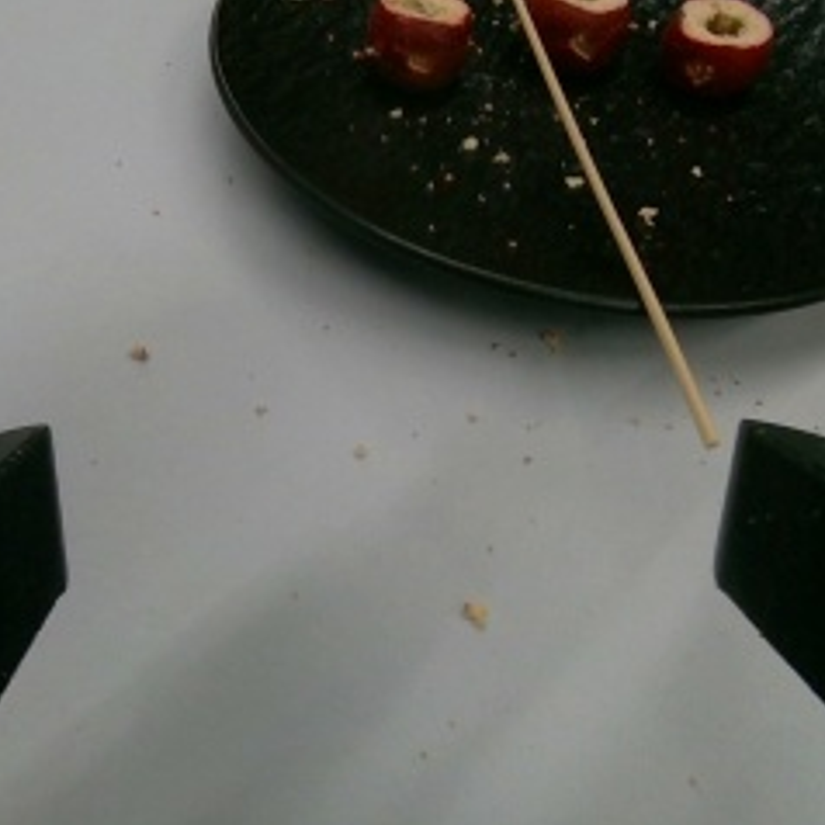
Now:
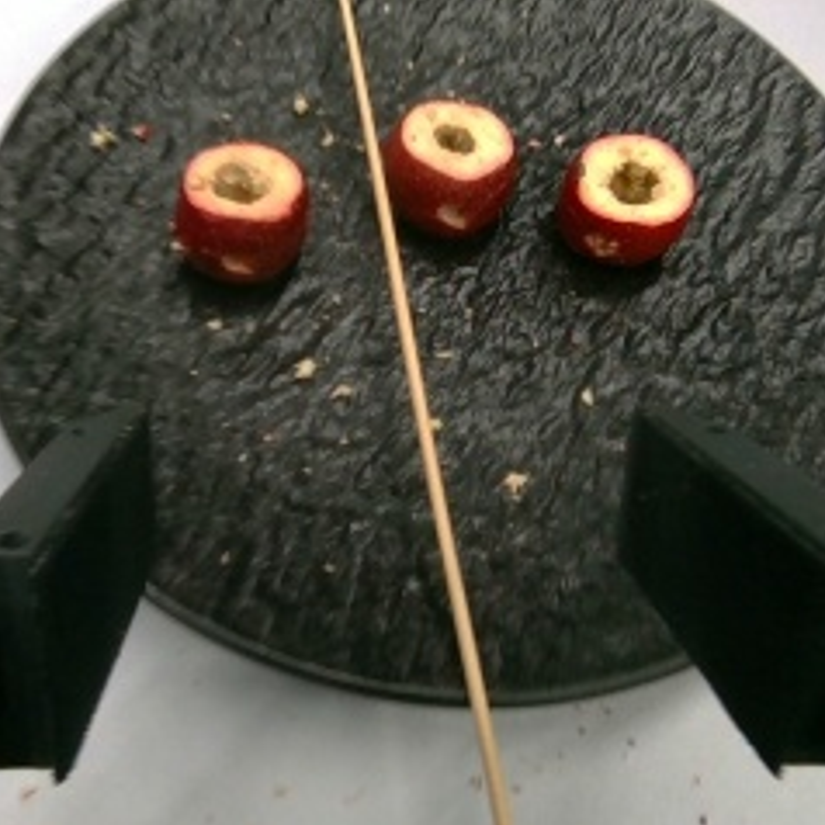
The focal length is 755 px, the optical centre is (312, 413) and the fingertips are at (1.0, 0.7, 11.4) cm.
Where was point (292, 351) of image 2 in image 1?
[460, 133]
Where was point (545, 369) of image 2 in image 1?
[660, 155]
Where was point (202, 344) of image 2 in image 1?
[388, 125]
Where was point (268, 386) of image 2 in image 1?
[445, 153]
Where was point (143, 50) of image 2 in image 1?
out of view
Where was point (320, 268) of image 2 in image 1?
[474, 89]
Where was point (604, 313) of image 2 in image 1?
[703, 125]
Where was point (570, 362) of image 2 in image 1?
[679, 152]
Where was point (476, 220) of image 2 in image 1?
[599, 53]
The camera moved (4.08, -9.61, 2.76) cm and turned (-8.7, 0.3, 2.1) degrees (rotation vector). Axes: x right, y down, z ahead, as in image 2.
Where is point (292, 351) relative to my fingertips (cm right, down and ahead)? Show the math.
In image 1: (460, 133)
Lens distortion: small
Corrected for the turn = (460, 133) rotated by (8.7, -0.3, -2.1) degrees = (453, -12)
Disparity in y = -12 − 351 = -363 px
Pixels from centre = -12 − 413 = -425 px
Depth = (focal length × move down − pixels from centre × move ahead) / disparity = (755 × (-9.61) − (-425) × 2.76) / (-363) = (-7255.55 − (-1173)) / (-363) = -6082.55 / (-363) = 16.8 cm
Right of the camera = (x − centre x) × depth / focal length = (292 − 312) × 16.8 / 755 = -0.4 cm
Down from the camera = (y − centre y) × depth / focal length = (351 − 413) × 16.8 / 755 = -1.4 cm
From the fingertips = (right, down, depth) − fingertips = (-0.4, -1.4, 16.8) − (1.0, 0.7, 11.4) = (-1.4, -2.1, 5.4) cm
Between the fingers? no
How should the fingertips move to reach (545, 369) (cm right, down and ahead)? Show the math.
In image 1: (660, 155)
Lens distortion: small
Corrected for the turn = (660, 155) rotated by (8.7, -0.3, -2.1) degrees = (666, 6)
Disparity in y = 6 − 369 = -363 px
Pixels from centre = 6 − 413 = -407 px
Depth = (focal length × move down − pixels from centre × move ahead) / disparity = (755 × (-9.61) − (-407) × 2.76) / (-363) = (-7255.55 − (-1123.32)) / (-363) = -6132.23 / (-363) = 16.9 cm
Right of the camera = (x − centre x) × depth / focal length = (545 − 312) × 16.9 / 755 = 5.2 cm
Down from the camera = (y − centre y) × depth / focal length = (369 − 413) × 16.9 / 755 = -1.0 cm
From the fingertips = (right, down, depth) − fingertips = (5.2, -1.0, 16.9) − (1.0, 0.7, 11.4) = (4.2, -1.7, 5.5) cm
Between the fingers? no
